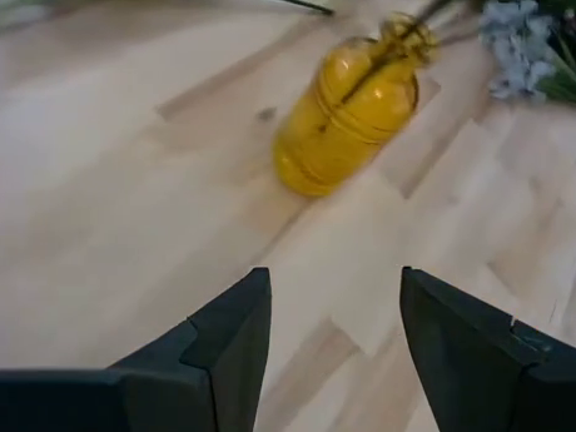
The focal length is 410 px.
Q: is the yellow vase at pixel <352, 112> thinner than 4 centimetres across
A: No.
